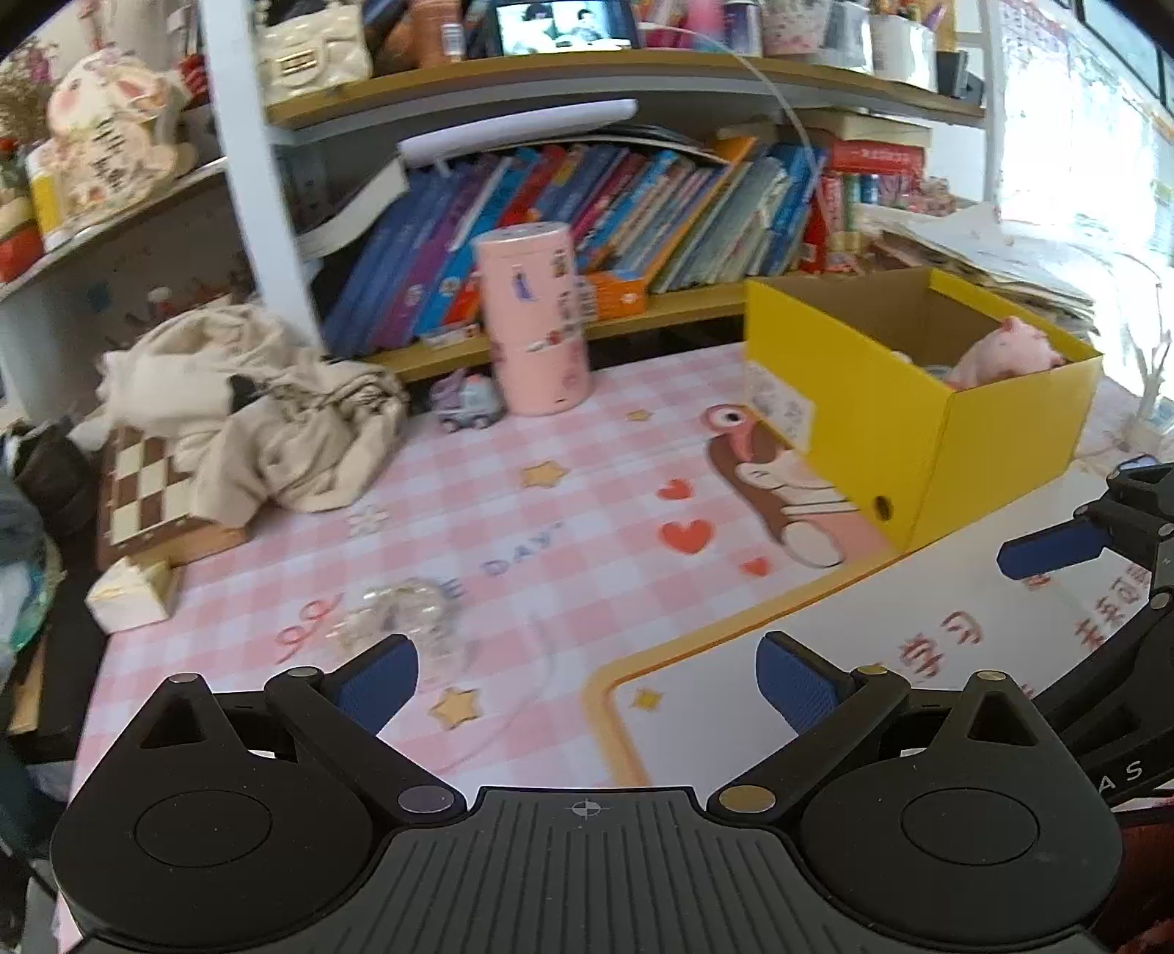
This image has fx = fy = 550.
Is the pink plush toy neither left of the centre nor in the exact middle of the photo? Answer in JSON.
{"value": "yes"}
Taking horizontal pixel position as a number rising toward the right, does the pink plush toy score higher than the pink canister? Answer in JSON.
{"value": "yes"}
